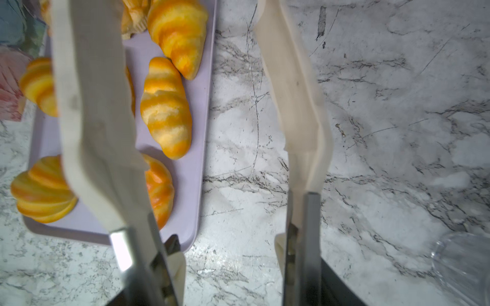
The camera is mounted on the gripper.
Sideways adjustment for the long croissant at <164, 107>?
Something like 88 millimeters to the left.
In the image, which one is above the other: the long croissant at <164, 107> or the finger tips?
In the image, the long croissant at <164, 107> is above the finger tips.
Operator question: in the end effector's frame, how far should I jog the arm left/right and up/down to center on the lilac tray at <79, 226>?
Move the gripper 230 millimeters to the left and 124 millimeters down.
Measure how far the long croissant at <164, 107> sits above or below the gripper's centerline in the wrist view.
Estimate: 33 millimeters up.
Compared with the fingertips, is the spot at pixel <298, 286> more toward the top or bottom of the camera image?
The spot at pixel <298, 286> is nearer the bottom of the camera image than the fingertips.
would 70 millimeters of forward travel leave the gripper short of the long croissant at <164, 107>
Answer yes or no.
yes
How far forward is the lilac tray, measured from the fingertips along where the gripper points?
That'd be 116 millimeters.
